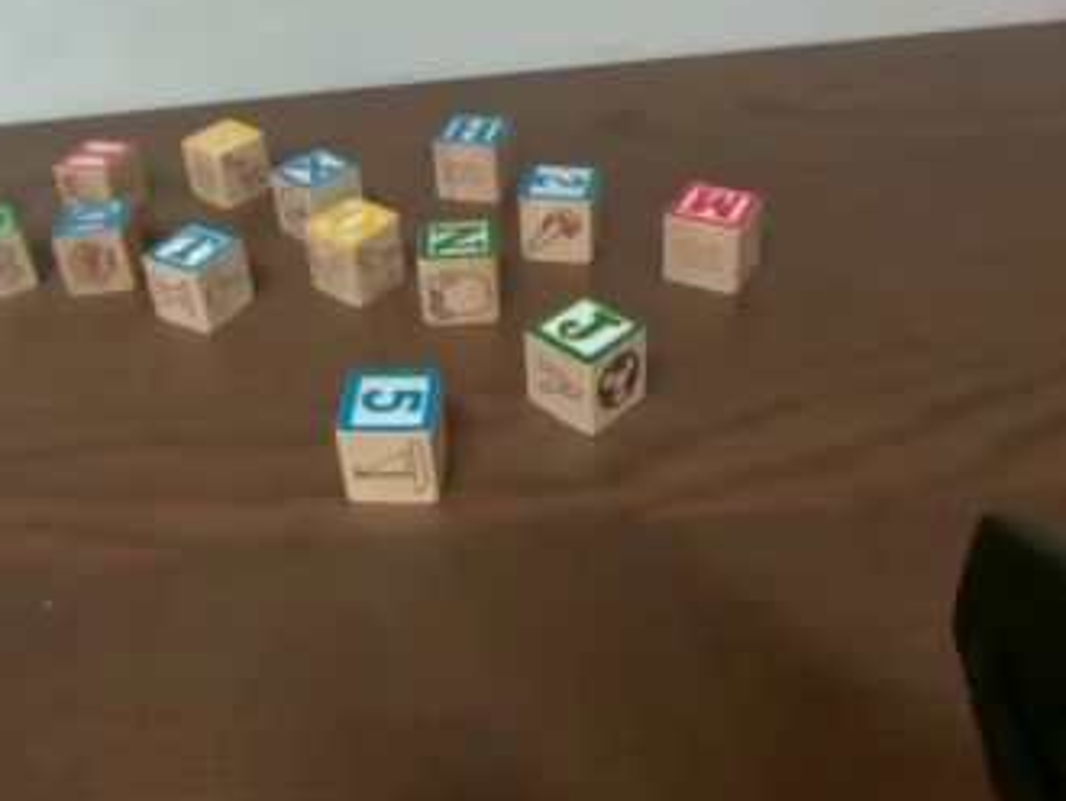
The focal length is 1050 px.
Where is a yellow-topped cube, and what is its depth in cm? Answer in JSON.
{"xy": [224, 153], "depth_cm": 49.7}
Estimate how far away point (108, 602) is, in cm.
31.0
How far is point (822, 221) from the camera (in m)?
0.444
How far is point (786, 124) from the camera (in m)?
0.523
